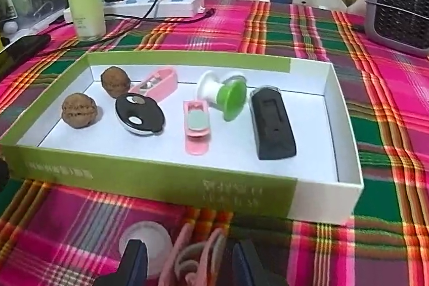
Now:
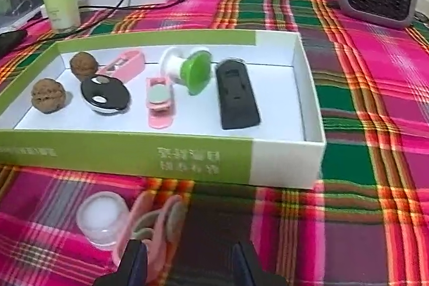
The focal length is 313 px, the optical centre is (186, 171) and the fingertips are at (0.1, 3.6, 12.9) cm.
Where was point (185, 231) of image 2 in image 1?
[223, 263]
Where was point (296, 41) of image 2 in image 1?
[330, 72]
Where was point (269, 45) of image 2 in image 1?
[302, 74]
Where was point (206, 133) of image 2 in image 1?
[249, 168]
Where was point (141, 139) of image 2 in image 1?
[180, 166]
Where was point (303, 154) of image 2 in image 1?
[342, 195]
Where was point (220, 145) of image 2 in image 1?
[263, 181]
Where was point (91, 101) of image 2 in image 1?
[126, 122]
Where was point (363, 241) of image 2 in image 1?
[389, 277]
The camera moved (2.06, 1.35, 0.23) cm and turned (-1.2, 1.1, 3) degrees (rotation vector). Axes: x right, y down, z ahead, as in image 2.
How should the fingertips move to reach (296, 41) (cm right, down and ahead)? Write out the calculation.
In image 1: (330, 72)
Lens distortion: too large to triangulate
Estimated depth ≈ 23.7 cm
Right of the camera ≈ 9.3 cm
Down from the camera ≈ -11.0 cm
From the fingertips = (right, down, depth) - fingertips = (9.3, -11.0, 23.7) - (0.1, 3.6, 12.9) = (9.2, -14.6, 10.8) cm
Between the fingers? no
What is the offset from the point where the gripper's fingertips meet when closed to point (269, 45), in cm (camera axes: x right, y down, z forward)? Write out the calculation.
In image 1: (302, 74)
Lens distortion: too large to triangulate
Estimated depth ≈ 25.1 cm
Right of the camera ≈ 7.2 cm
Down from the camera ≈ -11.0 cm
From the fingertips = (right, down, depth) - fingertips = (7.2, -11.0, 25.1) - (0.1, 3.6, 12.9) = (7.1, -14.6, 12.2) cm
Between the fingers? no
